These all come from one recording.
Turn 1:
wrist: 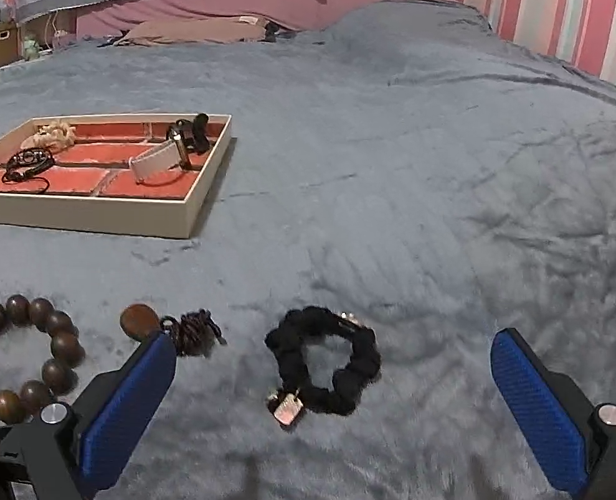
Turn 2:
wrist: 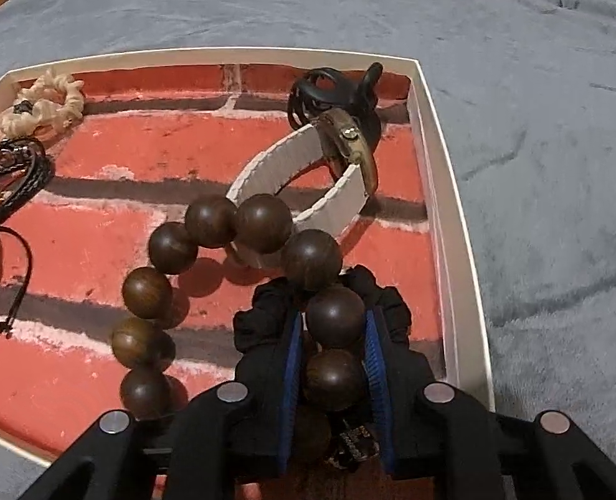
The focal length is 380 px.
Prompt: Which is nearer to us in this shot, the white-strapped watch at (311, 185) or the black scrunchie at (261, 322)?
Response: The black scrunchie

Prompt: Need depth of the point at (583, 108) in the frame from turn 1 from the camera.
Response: 372 mm

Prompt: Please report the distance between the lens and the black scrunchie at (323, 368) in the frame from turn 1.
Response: 213 mm

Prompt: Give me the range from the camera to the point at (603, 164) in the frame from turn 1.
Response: 301 mm

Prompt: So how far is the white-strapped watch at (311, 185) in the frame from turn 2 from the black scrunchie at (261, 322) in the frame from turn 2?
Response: 86 mm

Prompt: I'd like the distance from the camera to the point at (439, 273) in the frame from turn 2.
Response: 154 mm

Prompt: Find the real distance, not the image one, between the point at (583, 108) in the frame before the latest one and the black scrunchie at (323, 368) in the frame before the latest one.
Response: 445 mm

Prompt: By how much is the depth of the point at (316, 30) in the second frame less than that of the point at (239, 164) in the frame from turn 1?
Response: 122 mm

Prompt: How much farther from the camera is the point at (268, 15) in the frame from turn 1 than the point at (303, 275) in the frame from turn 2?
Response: 1487 mm

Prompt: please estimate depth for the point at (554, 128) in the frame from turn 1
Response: 369 mm

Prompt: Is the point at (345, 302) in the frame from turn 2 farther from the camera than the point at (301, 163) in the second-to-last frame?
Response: No

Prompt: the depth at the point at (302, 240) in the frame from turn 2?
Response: 120 mm

